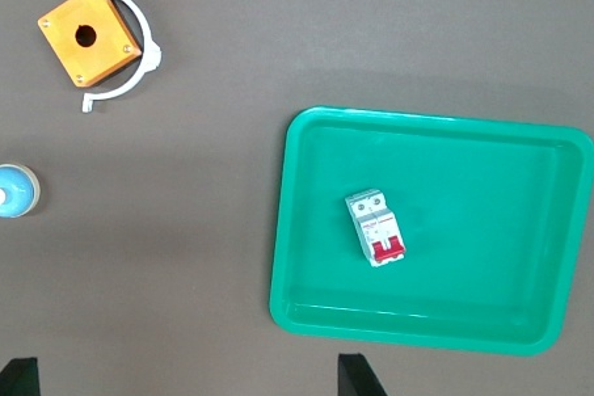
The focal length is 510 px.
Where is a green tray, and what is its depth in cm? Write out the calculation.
Position in the image: (488, 197)
Edge pixels: (278, 216), (578, 244)
Size in pixels = sqrt((578 - 278)^2 + (244 - 216)^2) = 301 px
Physical size ≈ 32.9 cm
Distance = focal length * physical size / size in pixels = 510 * 32.9 / 301 = 55.7 cm
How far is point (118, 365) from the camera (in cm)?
63.5
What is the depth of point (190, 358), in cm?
62.8
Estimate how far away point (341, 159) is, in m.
0.574
